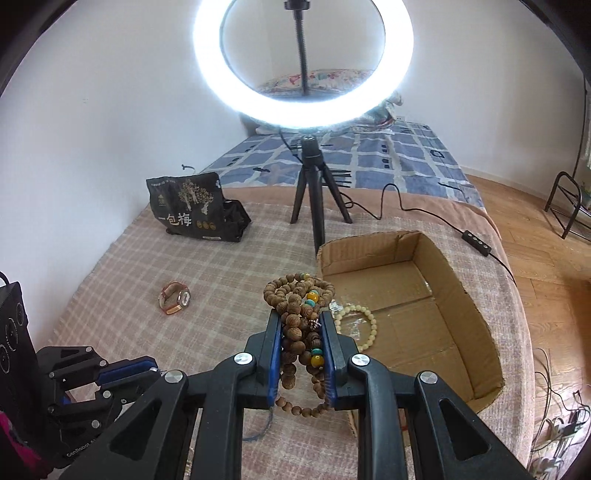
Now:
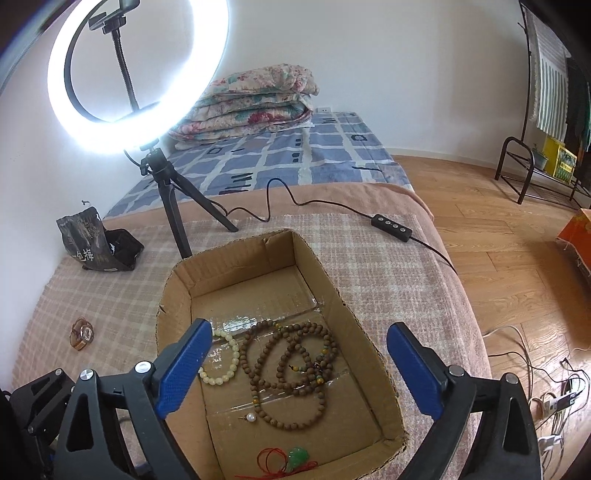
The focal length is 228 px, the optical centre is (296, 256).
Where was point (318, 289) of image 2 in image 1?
[437, 281]
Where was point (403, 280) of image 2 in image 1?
[486, 285]
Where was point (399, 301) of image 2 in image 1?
[484, 300]
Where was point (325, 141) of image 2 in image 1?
[409, 152]
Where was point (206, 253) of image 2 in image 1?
[353, 238]
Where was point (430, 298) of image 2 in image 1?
[502, 302]
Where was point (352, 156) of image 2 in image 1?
[435, 172]
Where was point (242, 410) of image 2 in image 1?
hidden
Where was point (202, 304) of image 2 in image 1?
[335, 283]
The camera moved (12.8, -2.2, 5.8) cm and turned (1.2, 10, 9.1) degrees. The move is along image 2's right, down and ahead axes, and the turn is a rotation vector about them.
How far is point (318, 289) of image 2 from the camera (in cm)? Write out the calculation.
Same point in image 1: (437, 281)
Lens distortion: too large to triangulate
Depth ≈ 24.5 cm
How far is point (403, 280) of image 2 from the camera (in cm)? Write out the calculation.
Same point in image 1: (486, 285)
Lens distortion: too large to triangulate
Depth ≈ 27.2 cm
